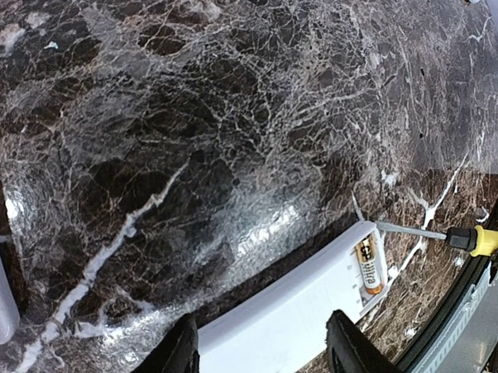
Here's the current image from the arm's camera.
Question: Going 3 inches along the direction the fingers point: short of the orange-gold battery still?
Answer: No.

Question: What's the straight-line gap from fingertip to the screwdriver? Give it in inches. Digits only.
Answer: 5.3

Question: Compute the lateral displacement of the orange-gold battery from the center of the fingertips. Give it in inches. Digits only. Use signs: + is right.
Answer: 2.3

